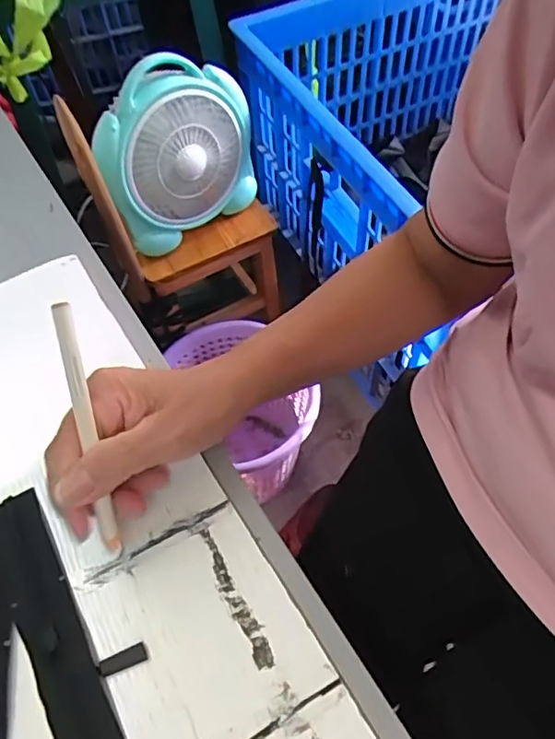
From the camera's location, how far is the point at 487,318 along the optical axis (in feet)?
1.416

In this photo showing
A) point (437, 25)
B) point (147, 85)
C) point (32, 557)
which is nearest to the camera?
point (32, 557)

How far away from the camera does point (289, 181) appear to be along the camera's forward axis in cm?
101.7

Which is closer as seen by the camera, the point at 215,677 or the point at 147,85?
the point at 215,677

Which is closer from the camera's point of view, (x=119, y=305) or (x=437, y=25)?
(x=119, y=305)

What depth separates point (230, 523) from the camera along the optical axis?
34.3cm

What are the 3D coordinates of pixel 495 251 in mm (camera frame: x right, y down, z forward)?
(131, -71, 347)

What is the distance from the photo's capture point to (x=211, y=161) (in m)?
0.835

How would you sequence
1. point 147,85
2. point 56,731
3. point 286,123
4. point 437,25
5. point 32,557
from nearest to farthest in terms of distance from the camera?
point 56,731, point 32,557, point 147,85, point 286,123, point 437,25

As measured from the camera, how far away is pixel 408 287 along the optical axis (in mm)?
411

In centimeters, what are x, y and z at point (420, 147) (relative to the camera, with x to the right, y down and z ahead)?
(29.9, -46.3, 120.9)

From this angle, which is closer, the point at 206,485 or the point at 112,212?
the point at 206,485

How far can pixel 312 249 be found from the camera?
39.45 inches

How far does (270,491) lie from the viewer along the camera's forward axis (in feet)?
3.552

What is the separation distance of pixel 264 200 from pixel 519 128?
36.48 inches

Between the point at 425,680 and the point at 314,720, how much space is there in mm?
225

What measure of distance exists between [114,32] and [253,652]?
1.541m

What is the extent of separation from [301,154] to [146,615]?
77.9 cm

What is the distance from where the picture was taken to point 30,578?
32.5 cm

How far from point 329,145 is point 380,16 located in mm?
369

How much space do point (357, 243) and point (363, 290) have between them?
508mm

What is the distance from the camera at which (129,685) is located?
29.7 cm

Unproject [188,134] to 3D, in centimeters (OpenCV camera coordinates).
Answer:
(-12.1, -32.1, 79.0)
